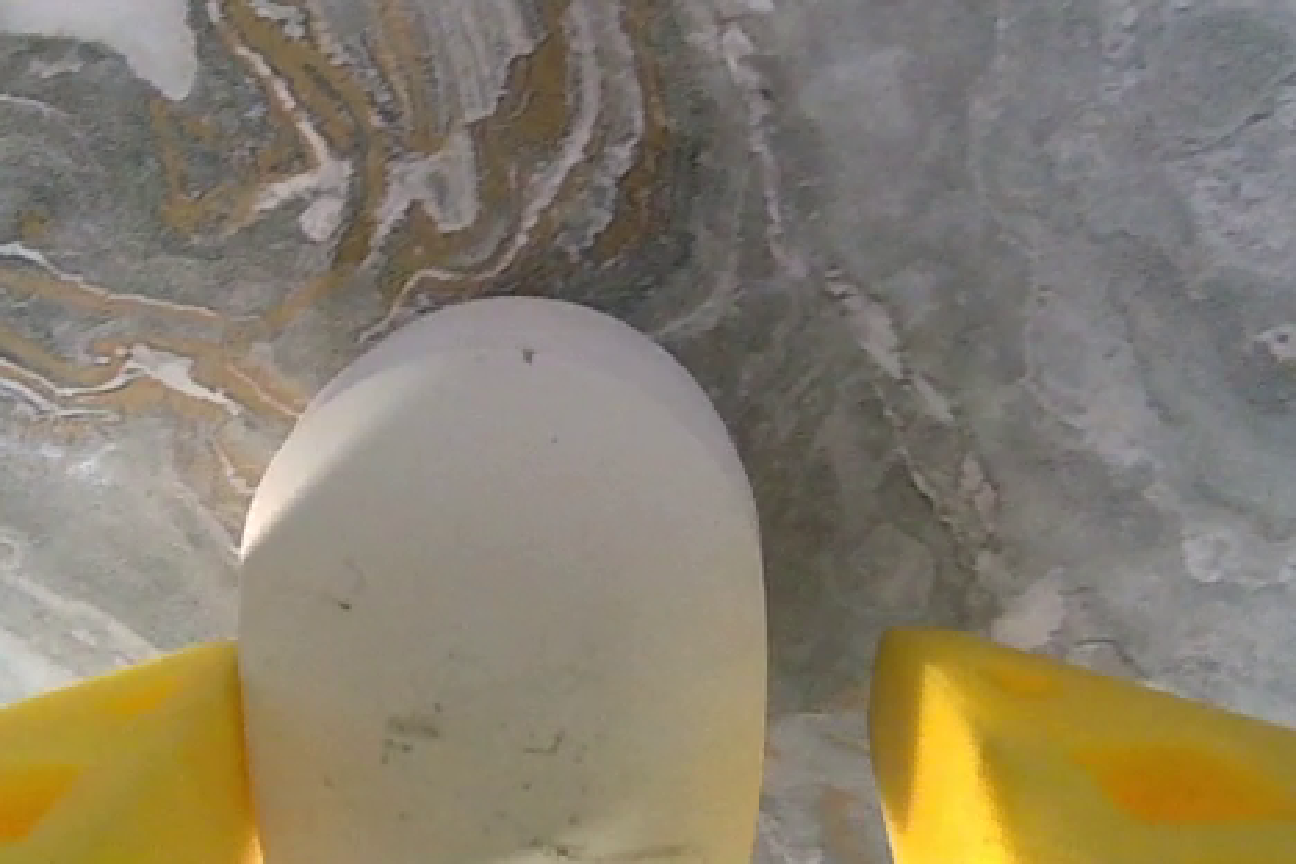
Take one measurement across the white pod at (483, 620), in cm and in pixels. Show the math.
Actual size ≈ 3.9 cm
Edge pixels: (242, 620), (762, 620)
Size in the image = 762 − 242 = 520 px
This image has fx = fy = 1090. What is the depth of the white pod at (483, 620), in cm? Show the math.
Depth = focal length × actual size ÷ size in the image = 1090 × 3.9 ÷ 520 = 8.2 cm
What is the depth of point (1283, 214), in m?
0.09
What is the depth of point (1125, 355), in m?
0.10
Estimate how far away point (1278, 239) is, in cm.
9.3
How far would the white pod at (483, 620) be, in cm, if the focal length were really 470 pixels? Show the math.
Depth = focal length × actual size ÷ size in the image = 470 × 3.9 ÷ 520 = 3.5 cm
